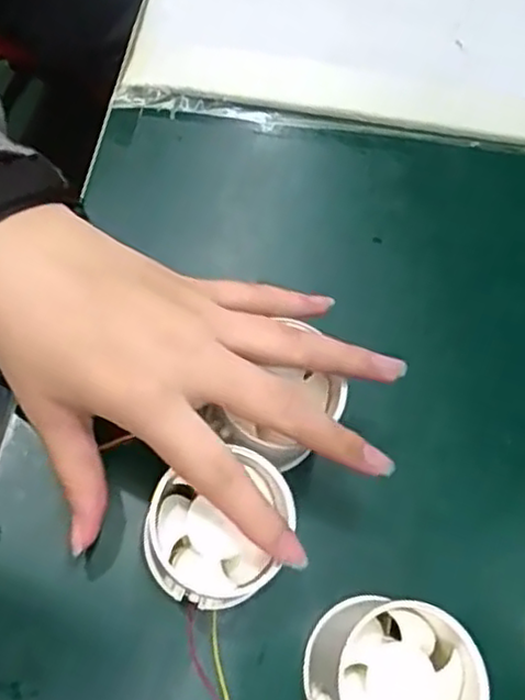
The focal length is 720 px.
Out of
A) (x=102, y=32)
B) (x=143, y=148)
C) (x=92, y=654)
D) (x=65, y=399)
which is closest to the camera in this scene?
(x=65, y=399)

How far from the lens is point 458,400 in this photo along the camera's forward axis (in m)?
0.350

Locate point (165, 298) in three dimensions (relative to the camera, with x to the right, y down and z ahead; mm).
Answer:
(-35, -20, 262)

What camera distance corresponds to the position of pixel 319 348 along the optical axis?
0.903 ft

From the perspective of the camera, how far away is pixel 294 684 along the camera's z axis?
11.99 inches

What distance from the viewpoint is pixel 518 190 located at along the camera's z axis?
380mm

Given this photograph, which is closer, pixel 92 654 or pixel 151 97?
pixel 92 654

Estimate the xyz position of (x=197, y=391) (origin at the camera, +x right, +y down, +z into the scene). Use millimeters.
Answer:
(-23, 13, 254)

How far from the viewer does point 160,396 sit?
24.6 cm

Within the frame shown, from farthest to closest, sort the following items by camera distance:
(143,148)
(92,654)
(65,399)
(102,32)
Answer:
(102,32) > (143,148) > (92,654) > (65,399)

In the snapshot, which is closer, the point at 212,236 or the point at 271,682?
the point at 271,682

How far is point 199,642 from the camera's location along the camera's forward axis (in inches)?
11.75

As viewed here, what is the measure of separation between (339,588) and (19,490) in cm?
14.2

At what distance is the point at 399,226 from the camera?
14.30 inches

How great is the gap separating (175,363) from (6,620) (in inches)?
5.25

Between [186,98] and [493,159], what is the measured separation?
172mm

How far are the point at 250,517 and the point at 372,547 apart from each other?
0.099 m

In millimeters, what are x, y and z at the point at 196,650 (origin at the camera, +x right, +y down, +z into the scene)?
(-26, 116, 298)

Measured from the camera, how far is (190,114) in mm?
379

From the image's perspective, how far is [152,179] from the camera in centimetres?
36.8

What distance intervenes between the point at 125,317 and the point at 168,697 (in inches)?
6.08

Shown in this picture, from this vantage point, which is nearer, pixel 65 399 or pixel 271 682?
pixel 65 399

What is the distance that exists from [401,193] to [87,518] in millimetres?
218
